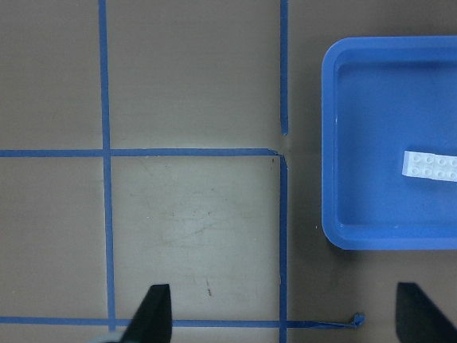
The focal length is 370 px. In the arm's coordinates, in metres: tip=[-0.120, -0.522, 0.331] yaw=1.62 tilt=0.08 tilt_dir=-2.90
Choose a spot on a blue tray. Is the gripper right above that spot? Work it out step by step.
Blue tray: at (427, 93)
Going straight down, the gripper lands at: (272, 189)
Gap right in the image ≈ 0.205 m
Gap up in the image ≈ 0.122 m
Image right, in the arm's axes = (cos(yaw), sin(yaw)) = (cos(1.62), sin(1.62)) = (-0.049, 0.999)
Image up, in the arm's axes = (-sin(yaw), cos(yaw)) = (-0.999, -0.049)
Move = gap right * image right + gap up * image up = 0.205 * (-0.049, 0.999) + 0.122 * (-0.999, -0.049) = (-0.132, 0.199) m
New position = tip + move = (-0.120, -0.522) + (-0.132, 0.199) = (-0.252, -0.323) m
Length of the move = sqrt((-0.132)^2 + 0.199^2) = 0.239 m
Lined up (within 0.02 m)? 0.239 >= 0.02, so no
